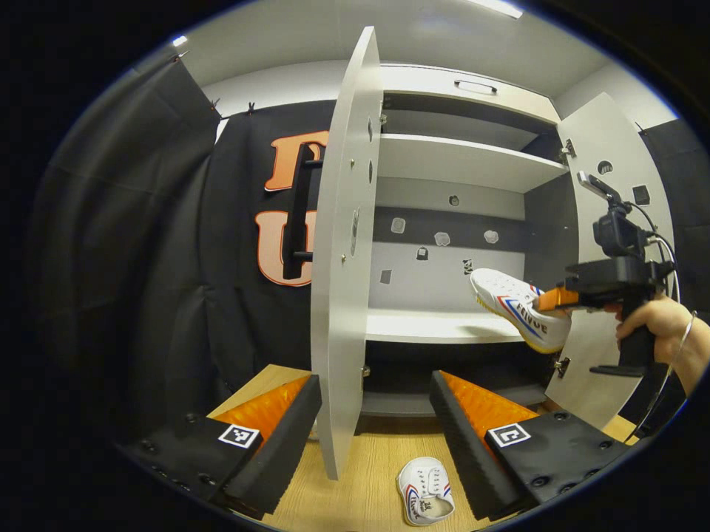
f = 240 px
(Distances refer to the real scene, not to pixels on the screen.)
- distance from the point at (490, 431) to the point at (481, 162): 62.2cm
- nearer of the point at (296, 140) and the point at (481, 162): the point at (481, 162)
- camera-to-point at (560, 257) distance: 40.7cm
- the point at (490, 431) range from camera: 5.9cm
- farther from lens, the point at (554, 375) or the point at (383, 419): the point at (383, 419)
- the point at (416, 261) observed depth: 61.9cm
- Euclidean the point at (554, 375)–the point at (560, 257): 32.2cm
